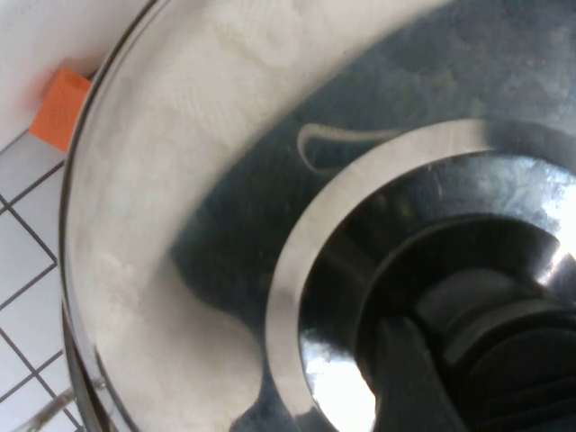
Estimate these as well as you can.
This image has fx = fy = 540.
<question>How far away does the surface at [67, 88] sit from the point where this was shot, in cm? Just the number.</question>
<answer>24.6</answer>
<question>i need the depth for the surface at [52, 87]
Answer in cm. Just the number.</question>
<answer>24.6</answer>
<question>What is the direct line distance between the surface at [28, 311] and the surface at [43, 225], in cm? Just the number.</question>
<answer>4.4</answer>
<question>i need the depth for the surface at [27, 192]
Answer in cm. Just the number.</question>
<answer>27.4</answer>
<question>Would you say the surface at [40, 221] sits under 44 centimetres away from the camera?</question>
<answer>Yep</answer>
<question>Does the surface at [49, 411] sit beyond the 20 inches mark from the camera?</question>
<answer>Nope</answer>
